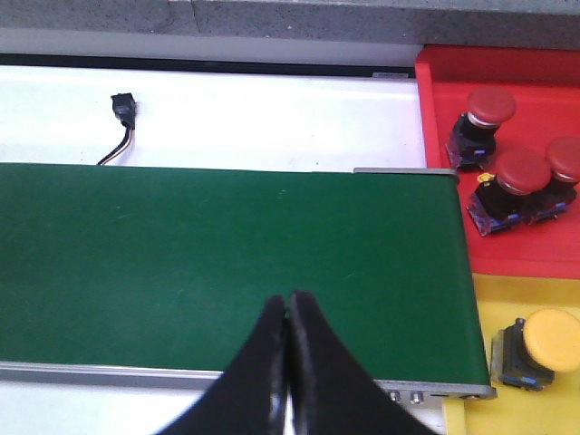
(1) Say which is nearer to the lens: the point at column 379, row 151 or the point at column 153, row 241.
Solution: the point at column 153, row 241
(2) From where this photo was taken, how far away is the point at column 479, row 422, in millimeters?
Solution: 310 millimeters
(3) I need to know which is nearer the camera, the point at column 526, row 130 or the point at column 136, row 320.
Solution: the point at column 136, row 320
(4) Along the viewing direction, how far away is the point at column 347, row 378, in millimeters?
Solution: 75 millimeters
(5) How far into the scene is the point at column 227, row 316, counting from the camera, in millimeters?
Solution: 285 millimeters
(6) Find the real distance, not the image one, between the point at column 479, row 422 and the point at column 153, row 241. Report lengths in millimeters.
Solution: 258 millimeters
